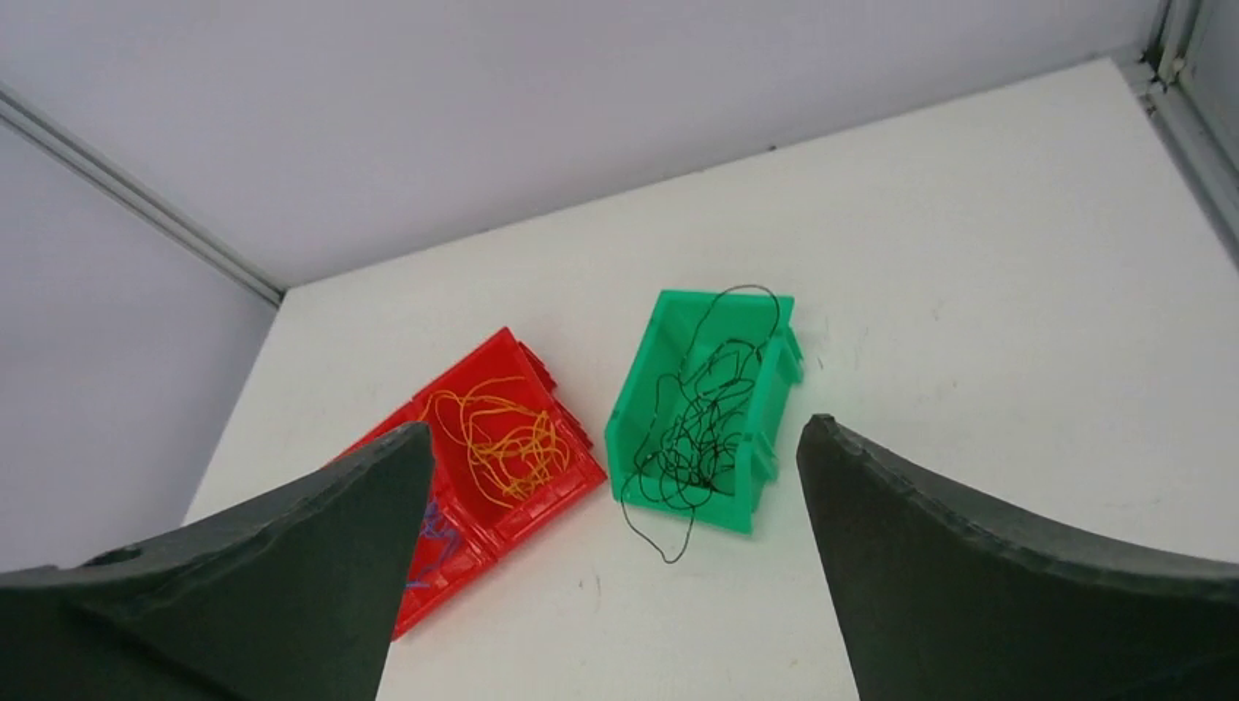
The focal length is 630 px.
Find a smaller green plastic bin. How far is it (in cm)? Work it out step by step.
Pixel: (737, 320)
Edge pixels: (675, 515), (731, 293)
Size in pixels = √((731 - 675)² + (515 - 293)²) = 229 px
True size ≈ 18.8 cm
Distance from the camera = focal length × true size / size in pixels = 630 × 18.8 / 229 = 51.7 cm
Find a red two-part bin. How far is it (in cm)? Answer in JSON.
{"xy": [475, 529], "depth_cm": 53.8}
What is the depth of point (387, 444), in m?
0.125
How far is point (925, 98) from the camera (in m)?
0.649
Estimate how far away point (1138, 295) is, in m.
0.464
